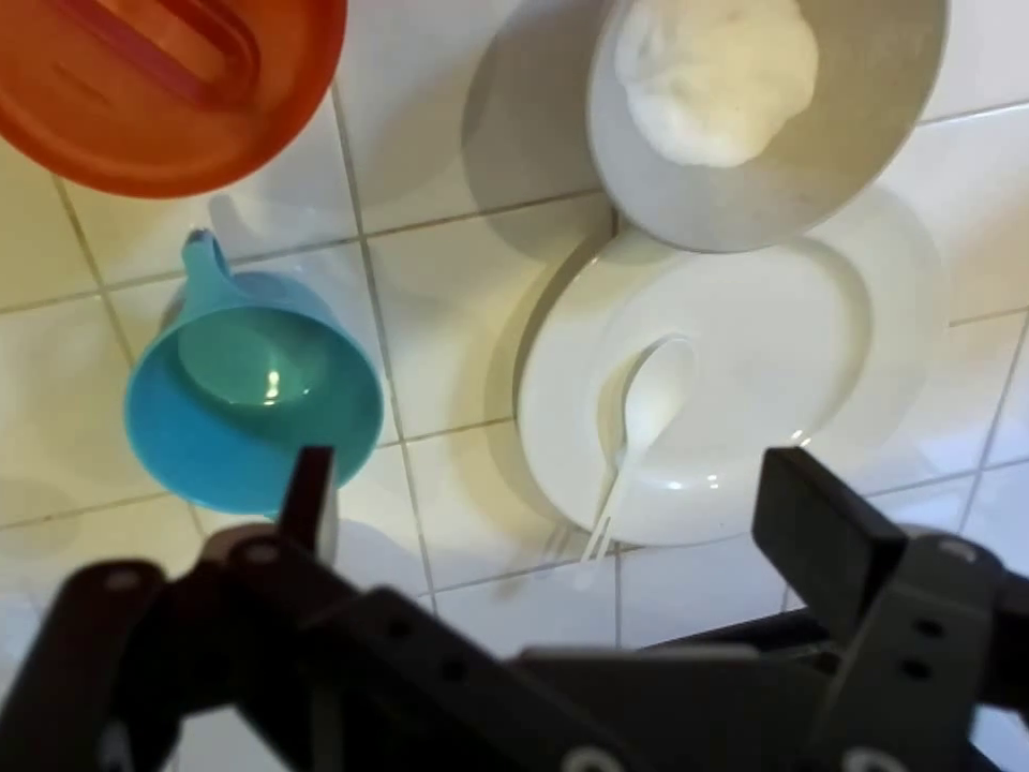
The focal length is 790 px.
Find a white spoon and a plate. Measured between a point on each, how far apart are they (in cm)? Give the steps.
White spoon: at (660, 379), depth ≈ 38.5 cm
Plate: at (813, 317), depth ≈ 37.9 cm
Difference in the image plane ≈ 7.7 cm
Depth difference = 38.5 − 37.9 = 0.6 cm
Straight-line distance = √(difference in the image plane² + depth difference²) = √(7.7² + 0.6²) = 7.7 cm
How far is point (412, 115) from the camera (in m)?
0.307
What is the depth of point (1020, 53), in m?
0.328
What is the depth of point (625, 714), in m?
0.086
